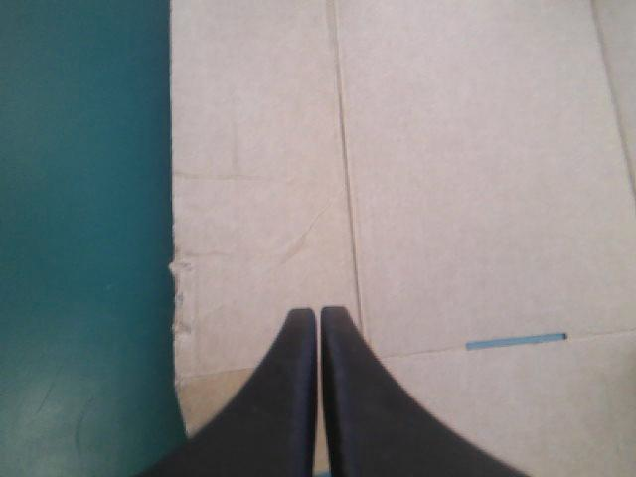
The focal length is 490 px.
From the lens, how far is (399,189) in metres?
0.286

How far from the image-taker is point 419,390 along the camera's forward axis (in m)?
0.262

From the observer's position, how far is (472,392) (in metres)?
0.264

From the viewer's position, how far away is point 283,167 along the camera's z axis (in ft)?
0.924

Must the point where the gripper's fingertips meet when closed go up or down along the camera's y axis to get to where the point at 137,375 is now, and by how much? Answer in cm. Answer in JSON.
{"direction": "down", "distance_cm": 5.0}

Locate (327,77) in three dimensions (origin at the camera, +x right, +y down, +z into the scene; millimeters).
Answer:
(8, -83, 297)

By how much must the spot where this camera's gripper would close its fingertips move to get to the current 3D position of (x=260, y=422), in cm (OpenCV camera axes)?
(-0.9, -0.1, -4.8)

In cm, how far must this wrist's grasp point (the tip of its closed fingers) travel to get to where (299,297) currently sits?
14.7

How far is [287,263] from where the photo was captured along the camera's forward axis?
0.884ft

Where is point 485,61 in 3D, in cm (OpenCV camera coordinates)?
(10.7, -9.6, 31.1)

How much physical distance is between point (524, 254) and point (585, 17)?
16.8 cm

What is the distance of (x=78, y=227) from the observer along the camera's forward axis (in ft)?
0.865

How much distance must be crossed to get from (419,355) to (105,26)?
0.855 ft

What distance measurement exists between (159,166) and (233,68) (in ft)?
0.240

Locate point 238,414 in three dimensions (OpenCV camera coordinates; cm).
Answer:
(-1.1, 3.0, 7.4)

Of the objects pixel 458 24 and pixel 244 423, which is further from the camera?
pixel 458 24

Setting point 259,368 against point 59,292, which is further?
point 59,292

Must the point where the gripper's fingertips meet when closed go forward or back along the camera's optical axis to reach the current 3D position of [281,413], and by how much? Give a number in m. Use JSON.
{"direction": "back", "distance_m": 0.046}

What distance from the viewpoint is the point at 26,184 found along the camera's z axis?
267mm

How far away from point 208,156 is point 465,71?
167mm

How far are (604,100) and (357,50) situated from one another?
15.9cm

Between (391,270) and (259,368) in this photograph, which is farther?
(391,270)

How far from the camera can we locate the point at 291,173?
281 mm

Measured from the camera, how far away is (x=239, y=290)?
0.861ft

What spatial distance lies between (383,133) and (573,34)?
5.77 inches
